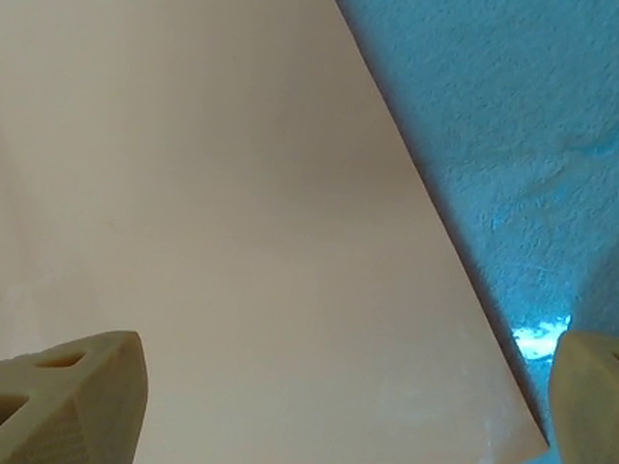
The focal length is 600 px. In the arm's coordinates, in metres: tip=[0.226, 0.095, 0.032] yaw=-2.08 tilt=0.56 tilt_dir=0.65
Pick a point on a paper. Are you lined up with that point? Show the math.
Paper: at (151, 133)
Where the gripper would land: (407, 300)
Gap right in the image ≈ -0.064 m
Gap up in the image ≈ 0.025 m
Image right, in the arm's axes = (cos(yaw), sin(yaw)) = (cos(-2.08), sin(-2.08)) = (-0.487, -0.873)
Image up, in the arm's axes = (-sin(yaw), cos(yaw)) = (0.873, -0.487)
Move = gap right · image right + gap up · image up = -0.064 · (-0.487, -0.873) + 0.025 · (0.873, -0.487) = (0.053, 0.044) m
New position = tip + move = (0.226, 0.095) + (0.053, 0.044) = (0.279, 0.139) m
Distance to move = √(0.053² + 0.044²) = 0.069 m
Lined up (within 0.02 m)? 0.069 ≥ 0.02, so no
